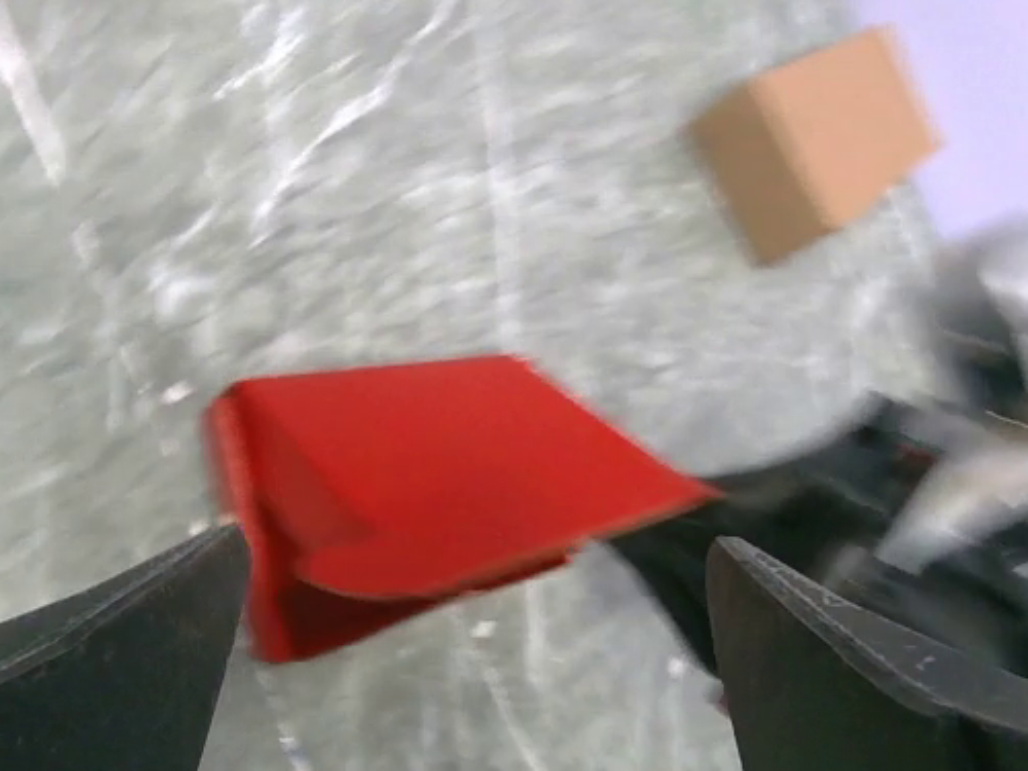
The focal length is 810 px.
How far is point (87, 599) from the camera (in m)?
0.105
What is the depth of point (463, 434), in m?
0.254
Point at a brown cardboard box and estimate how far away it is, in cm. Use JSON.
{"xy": [806, 140], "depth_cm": 43.6}
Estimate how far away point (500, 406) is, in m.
0.279
